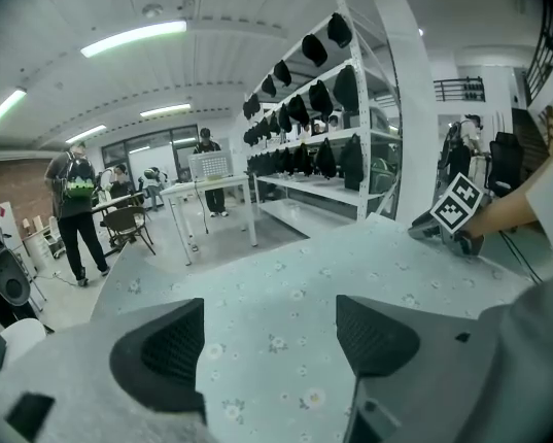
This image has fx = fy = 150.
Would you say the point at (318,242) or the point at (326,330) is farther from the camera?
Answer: The point at (318,242).
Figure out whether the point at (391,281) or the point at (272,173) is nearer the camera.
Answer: The point at (391,281).
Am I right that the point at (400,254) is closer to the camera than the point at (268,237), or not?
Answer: Yes.
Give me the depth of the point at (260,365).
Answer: 5.4 inches.
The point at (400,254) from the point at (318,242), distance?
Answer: 7.4 inches.
